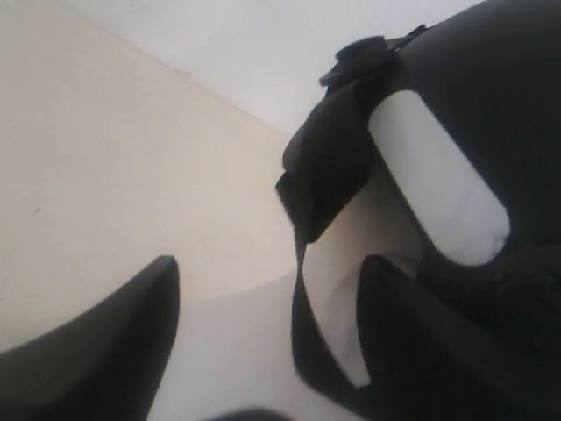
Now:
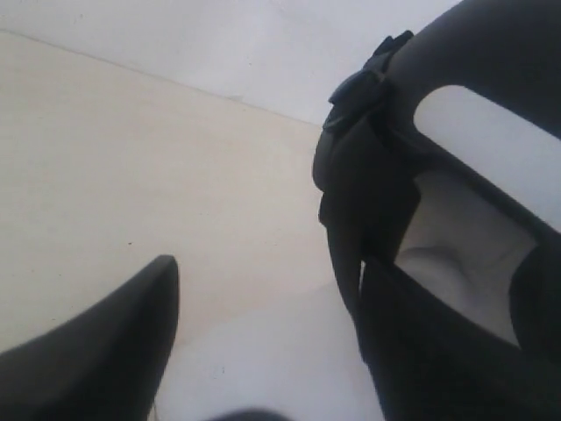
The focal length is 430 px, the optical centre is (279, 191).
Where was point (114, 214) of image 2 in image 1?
[24, 173]
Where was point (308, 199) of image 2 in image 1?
[245, 195]
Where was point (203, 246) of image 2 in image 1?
[125, 227]
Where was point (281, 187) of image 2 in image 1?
[219, 177]
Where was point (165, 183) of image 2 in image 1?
[91, 149]
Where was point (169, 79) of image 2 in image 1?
[113, 37]
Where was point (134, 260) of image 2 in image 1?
[40, 230]
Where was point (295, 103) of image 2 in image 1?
[245, 94]
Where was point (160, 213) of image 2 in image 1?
[80, 182]
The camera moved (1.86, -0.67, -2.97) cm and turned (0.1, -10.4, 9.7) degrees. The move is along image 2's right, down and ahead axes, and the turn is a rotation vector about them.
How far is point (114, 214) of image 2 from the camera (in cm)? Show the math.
Match in image 1: (24, 173)
Lens distortion: small
Corrected for the turn = (24, 173) rotated by (-0.1, 10.4, -9.7) degrees = (121, 209)
Disparity in x = 121 - 114 = 7 px, too small to triangulate
Depth ~ 42.1 cm
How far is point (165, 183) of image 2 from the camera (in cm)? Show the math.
Match in image 1: (91, 149)
Lens distortion: small
Corrected for the turn = (91, 149) rotated by (-0.1, 10.4, -9.7) degrees = (174, 176)
Disparity in x = 174 - 165 = 9 px, too small to triangulate
Depth ~ 48.3 cm
